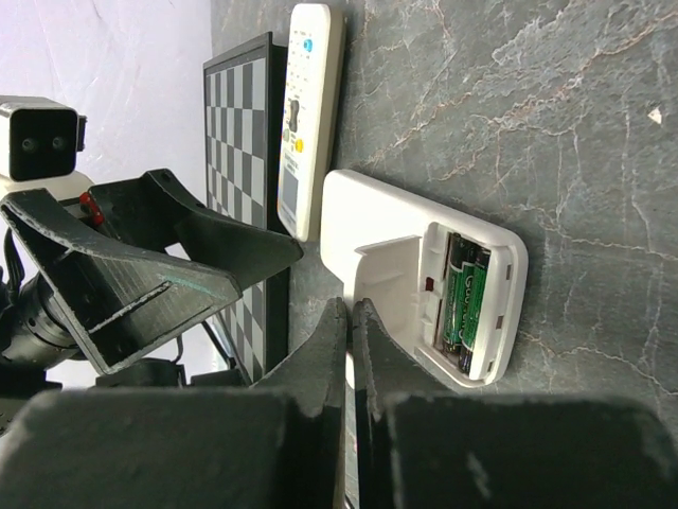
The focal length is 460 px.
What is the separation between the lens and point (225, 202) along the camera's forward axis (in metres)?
0.50

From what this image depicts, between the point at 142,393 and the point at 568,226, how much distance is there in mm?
123

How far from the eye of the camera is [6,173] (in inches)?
10.18

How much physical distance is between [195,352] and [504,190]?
699 millimetres

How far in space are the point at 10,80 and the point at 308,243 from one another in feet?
1.87

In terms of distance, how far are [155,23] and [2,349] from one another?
22.02 inches

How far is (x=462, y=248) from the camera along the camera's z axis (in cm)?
15.0

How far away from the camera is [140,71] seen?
2.254ft

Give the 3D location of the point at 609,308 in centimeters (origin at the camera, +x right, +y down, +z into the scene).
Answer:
(7.1, 1.4, 11.7)

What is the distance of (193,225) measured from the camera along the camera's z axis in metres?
0.30

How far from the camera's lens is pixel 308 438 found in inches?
1.74

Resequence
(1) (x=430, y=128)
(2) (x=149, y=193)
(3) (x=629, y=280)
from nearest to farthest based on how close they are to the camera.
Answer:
(3) (x=629, y=280) < (1) (x=430, y=128) < (2) (x=149, y=193)

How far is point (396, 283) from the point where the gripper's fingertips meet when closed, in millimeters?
17

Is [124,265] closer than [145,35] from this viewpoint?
Yes

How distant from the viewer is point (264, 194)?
352 mm

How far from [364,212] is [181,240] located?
15.4 centimetres

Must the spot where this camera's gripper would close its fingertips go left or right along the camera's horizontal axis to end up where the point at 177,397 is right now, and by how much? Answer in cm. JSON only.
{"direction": "left", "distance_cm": 1.7}

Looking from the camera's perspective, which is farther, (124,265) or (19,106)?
(19,106)

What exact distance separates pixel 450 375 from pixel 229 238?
182mm

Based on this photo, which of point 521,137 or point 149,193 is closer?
point 521,137

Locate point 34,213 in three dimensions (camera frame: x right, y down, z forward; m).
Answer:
(-0.145, -0.019, 0.223)

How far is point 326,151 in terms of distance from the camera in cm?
26.1

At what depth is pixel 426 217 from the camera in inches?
6.50

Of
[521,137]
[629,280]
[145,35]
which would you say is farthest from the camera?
[145,35]

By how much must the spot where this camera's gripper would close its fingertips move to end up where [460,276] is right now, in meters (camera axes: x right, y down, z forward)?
(0.036, -0.010, 0.003)

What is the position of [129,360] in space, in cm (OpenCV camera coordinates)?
(-10.3, 5.2, 23.0)

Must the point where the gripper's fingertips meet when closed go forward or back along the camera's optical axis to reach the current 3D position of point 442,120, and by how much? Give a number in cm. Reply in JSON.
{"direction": "forward", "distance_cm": 2.8}
